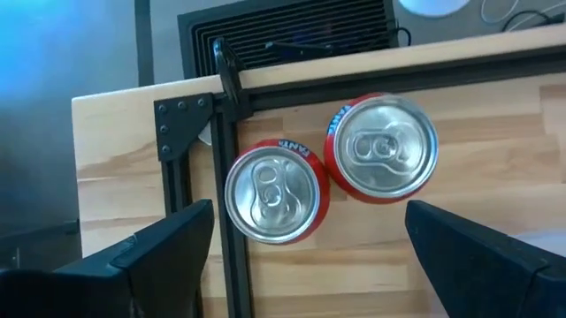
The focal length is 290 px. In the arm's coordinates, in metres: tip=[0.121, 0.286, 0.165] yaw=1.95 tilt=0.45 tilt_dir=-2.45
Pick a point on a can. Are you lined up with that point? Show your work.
Can: pixel (278, 182)
Where the gripper would land: (317, 203)
Offset right in the image ≈ -0.021 m
Offset up in the image ≈ 0.012 m
Image right, in the arm's axes = (cos(yaw), sin(yaw)) = (cos(1.95), sin(1.95)) = (-0.370, 0.929)
Image up, in the arm's axes = (-sin(yaw), cos(yaw)) = (-0.929, -0.370)
Move = offset right * image right + offset up * image up = -0.021 * (-0.370, 0.929) + 0.012 * (-0.929, -0.370) = (-0.003, -0.024) m
New position = tip + move = (0.121, 0.286) + (-0.003, -0.024) = (0.118, 0.262) m
Distance to move = sqrt((-0.003)^2 + (-0.024)^2) = 0.024 m
Lined up (within 0.02 m)? 0.024 >= 0.02, so no
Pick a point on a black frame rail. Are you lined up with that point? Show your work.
Black frame rail: pixel (183, 113)
Where the gripper would land: (317, 203)
Offset right in the image ≈ -0.130 m
Offset up in the image ≈ 0.078 m
Image right, in the arm's axes = (cos(yaw), sin(yaw)) = (cos(1.95), sin(1.95)) = (-0.370, 0.929)
Image up, in the arm's axes = (-sin(yaw), cos(yaw)) = (-0.929, -0.370)
Move = offset right * image right + offset up * image up = -0.130 * (-0.370, 0.929) + 0.078 * (-0.929, -0.370) = (-0.024, -0.150) m
New position = tip + move = (0.121, 0.286) + (-0.024, -0.150) = (0.097, 0.136) m
Distance to move = sqrt((-0.024)^2 + (-0.150)^2) = 0.152 m
Lined up (within 0.02 m)? 0.152 >= 0.02, so no
